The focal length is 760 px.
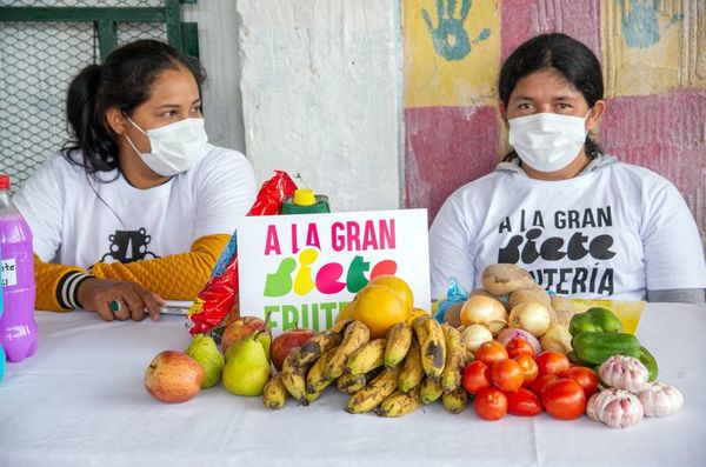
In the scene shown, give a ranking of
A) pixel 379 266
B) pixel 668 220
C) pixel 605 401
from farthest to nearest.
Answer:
pixel 668 220 → pixel 379 266 → pixel 605 401

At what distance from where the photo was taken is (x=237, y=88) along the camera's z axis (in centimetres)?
317

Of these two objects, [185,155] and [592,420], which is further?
[185,155]

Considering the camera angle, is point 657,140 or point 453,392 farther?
point 657,140

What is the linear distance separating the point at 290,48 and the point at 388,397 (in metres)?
2.03

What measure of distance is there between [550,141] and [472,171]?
598 mm

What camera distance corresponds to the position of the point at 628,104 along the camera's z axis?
286 cm

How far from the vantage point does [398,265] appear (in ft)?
5.20

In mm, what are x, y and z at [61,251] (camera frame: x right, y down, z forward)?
(-996, 60, 2605)

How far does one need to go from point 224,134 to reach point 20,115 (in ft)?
3.37

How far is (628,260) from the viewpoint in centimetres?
238

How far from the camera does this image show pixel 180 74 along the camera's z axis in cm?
252

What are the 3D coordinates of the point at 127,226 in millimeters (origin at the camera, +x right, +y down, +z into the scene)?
(-756, -24, 2557)

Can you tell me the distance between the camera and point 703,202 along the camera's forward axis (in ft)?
9.45

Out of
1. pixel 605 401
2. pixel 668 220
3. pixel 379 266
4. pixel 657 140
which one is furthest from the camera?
pixel 657 140

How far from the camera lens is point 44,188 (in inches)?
99.5

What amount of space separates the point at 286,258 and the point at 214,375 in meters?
0.31

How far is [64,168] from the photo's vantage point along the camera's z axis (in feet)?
8.45

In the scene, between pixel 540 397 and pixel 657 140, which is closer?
pixel 540 397

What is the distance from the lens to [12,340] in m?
1.52

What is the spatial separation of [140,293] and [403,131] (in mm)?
1450

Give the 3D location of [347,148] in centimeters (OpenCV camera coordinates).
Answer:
(-2, -34, 302)

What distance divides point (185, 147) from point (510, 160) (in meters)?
1.14
